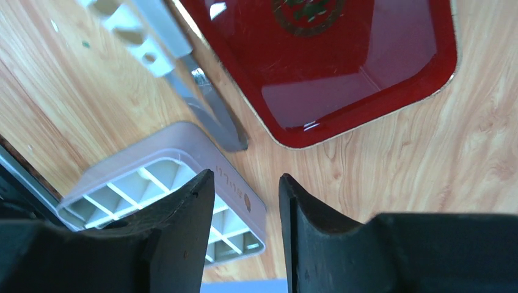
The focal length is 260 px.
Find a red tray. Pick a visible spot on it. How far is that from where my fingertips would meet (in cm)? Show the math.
Where the fingertips would meet: at (245, 176), depth ≈ 14.9 cm
Red tray: at (331, 61), depth ≈ 22.8 cm
Ahead = object depth - fingertip depth = 22.8 - 14.9 = 7.9 cm
Right of the fingertips ≈ 7.2 cm
Down from the fingertips ≈ -9.1 cm
Total distance = √(ahead² + right² + down²) = √(7.9² + 7.2² + (-9.1)²) = 14.0 cm
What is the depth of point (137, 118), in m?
0.274
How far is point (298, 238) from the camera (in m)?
0.077
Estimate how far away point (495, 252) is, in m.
0.031
